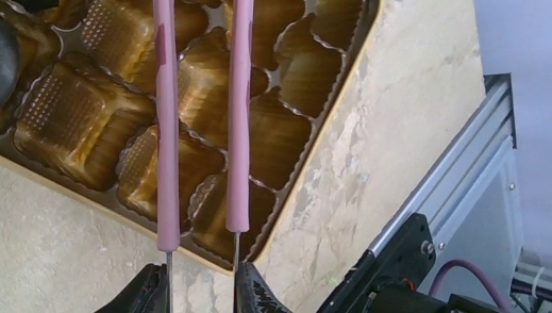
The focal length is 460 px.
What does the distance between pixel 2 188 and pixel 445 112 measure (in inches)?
15.63

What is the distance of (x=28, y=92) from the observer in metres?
0.156

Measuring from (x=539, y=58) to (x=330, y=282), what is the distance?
1.078 ft

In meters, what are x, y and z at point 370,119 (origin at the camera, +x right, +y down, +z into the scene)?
(0.074, -0.029, 0.380)

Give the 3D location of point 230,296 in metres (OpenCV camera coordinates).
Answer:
(-0.031, 0.093, 0.298)

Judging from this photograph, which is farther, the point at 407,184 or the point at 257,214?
the point at 407,184

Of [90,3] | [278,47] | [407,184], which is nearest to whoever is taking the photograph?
[90,3]

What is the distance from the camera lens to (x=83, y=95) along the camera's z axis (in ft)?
0.653

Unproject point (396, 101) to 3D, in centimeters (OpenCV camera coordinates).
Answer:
(9.9, -4.5, 40.1)

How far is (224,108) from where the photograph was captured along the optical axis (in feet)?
0.718

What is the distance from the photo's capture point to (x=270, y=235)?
9.22 inches

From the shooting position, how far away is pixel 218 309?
292 millimetres

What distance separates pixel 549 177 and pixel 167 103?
583 mm

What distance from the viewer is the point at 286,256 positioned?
0.332 m

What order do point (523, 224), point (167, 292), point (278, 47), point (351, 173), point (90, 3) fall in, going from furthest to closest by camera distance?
1. point (523, 224)
2. point (351, 173)
3. point (278, 47)
4. point (90, 3)
5. point (167, 292)

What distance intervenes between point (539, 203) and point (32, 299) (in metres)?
0.614

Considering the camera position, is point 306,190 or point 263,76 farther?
point 306,190

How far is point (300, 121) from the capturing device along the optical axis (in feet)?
0.813

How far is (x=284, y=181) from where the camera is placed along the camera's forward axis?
0.240m

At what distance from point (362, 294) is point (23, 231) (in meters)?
0.281

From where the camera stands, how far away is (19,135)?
177 mm

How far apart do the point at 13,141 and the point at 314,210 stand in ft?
0.775

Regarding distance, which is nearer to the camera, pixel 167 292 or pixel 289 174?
pixel 167 292
